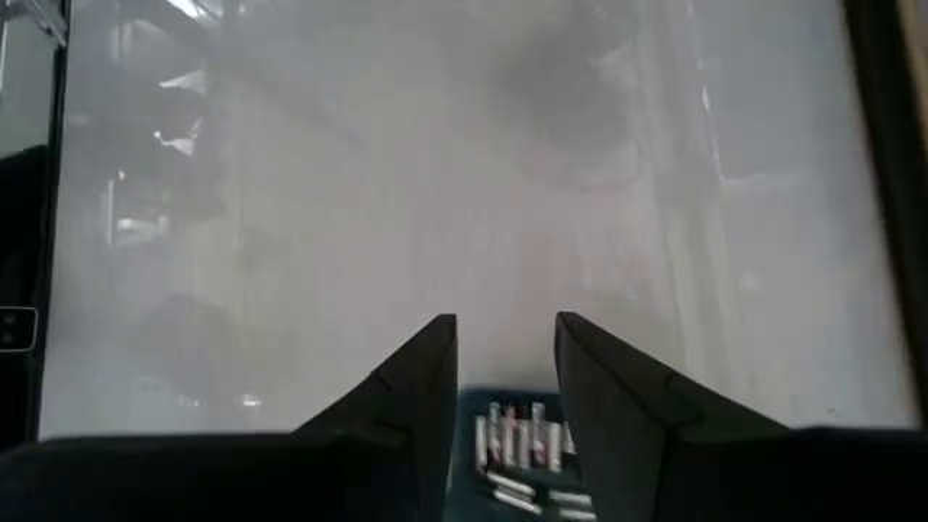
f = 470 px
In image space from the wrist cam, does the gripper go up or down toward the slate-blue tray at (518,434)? Down
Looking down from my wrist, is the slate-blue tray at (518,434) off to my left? No
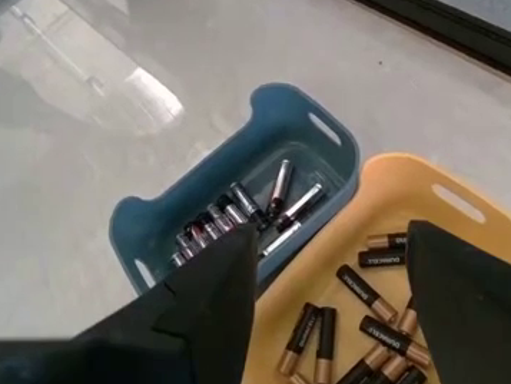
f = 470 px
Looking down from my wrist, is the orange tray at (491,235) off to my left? No
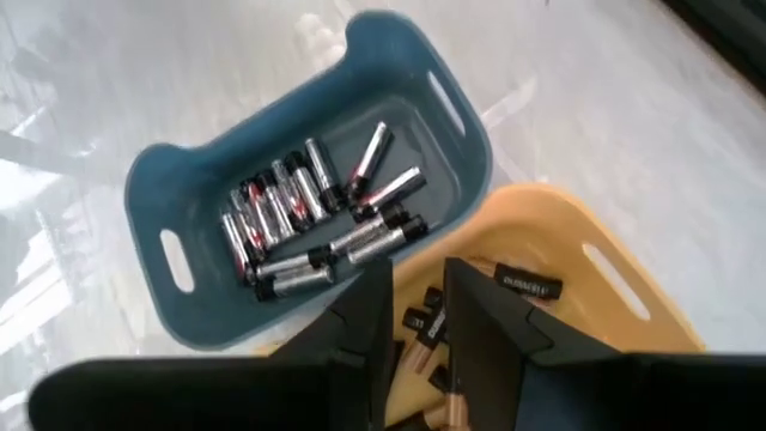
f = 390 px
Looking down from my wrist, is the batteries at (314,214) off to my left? Yes
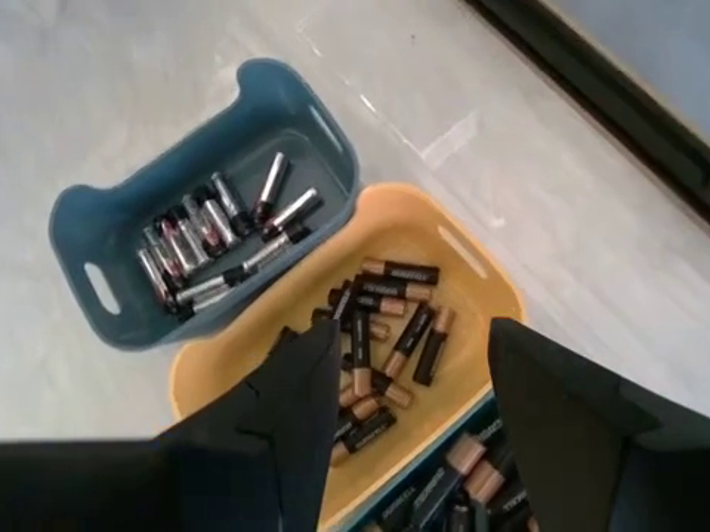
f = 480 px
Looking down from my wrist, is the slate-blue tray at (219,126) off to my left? Yes
